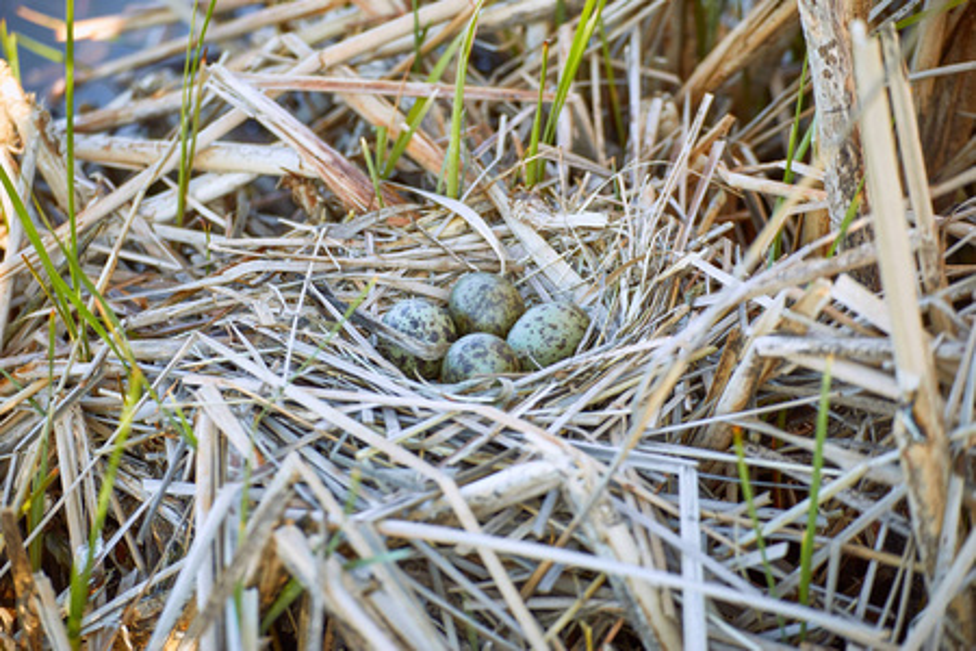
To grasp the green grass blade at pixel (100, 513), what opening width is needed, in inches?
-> 0.2 in
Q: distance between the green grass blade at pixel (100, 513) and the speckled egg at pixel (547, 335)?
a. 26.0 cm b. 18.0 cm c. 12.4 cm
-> a. 26.0 cm
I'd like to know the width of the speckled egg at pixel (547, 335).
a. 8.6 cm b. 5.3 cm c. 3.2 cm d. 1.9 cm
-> c. 3.2 cm
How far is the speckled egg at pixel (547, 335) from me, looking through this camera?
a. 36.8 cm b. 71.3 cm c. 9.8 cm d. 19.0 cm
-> b. 71.3 cm
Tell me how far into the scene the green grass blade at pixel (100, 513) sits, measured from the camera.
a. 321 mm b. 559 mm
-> b. 559 mm
